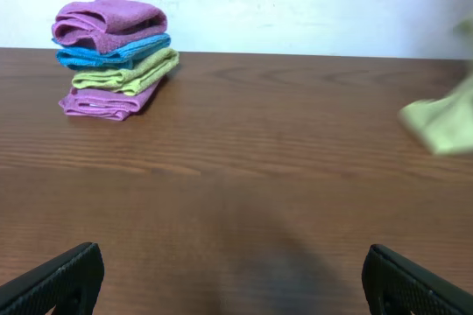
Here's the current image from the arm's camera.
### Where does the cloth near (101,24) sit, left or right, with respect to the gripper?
Left, I think.

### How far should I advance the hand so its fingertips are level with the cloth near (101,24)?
Approximately 32.9 centimeters.

